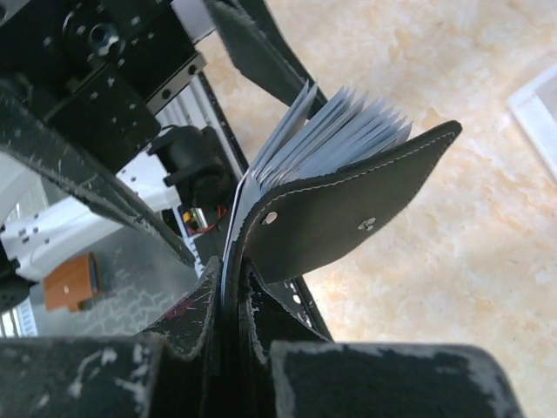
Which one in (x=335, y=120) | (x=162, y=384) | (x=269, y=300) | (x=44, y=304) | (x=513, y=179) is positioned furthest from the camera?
(x=44, y=304)

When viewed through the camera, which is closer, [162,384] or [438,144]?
[162,384]

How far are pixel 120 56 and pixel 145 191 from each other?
265 millimetres

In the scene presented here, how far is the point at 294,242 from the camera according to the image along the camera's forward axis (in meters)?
0.146

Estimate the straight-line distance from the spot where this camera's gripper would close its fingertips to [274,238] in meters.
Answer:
0.024

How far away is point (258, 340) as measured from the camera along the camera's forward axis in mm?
72

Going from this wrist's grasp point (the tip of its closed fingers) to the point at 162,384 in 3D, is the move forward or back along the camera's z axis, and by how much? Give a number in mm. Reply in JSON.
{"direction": "back", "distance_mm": 112}

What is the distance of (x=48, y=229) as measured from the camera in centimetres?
38.9

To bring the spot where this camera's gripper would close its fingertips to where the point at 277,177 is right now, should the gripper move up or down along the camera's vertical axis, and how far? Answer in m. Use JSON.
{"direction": "up", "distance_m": 0.032}

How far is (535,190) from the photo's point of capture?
45.6 centimetres

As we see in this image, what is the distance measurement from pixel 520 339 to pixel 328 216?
1.355 feet

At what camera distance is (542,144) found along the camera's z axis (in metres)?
0.432

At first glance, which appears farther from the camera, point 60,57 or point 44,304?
point 44,304

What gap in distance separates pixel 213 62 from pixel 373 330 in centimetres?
47.3

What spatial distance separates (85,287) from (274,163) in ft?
1.883

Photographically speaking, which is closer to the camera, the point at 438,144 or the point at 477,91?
the point at 438,144

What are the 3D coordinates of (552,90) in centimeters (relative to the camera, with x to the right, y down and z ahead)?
(30.0, -13.1, 44.0)

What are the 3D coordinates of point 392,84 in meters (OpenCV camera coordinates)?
(0.152, -0.169, 0.524)

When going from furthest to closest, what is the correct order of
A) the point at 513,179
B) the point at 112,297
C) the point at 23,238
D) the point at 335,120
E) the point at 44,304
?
1. the point at 44,304
2. the point at 112,297
3. the point at 513,179
4. the point at 23,238
5. the point at 335,120

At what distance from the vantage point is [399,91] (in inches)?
20.45

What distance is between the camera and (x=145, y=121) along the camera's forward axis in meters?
0.196

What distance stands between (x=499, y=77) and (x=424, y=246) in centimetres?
22.7

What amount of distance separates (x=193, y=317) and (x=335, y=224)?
3.10 inches

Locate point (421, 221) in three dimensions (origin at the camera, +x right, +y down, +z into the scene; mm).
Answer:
(177, 16, 486)

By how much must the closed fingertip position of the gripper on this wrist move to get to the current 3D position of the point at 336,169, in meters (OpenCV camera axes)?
(0.037, -0.035, -0.020)

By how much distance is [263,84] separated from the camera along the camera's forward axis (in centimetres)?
19.0

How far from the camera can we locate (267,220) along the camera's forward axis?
121 millimetres
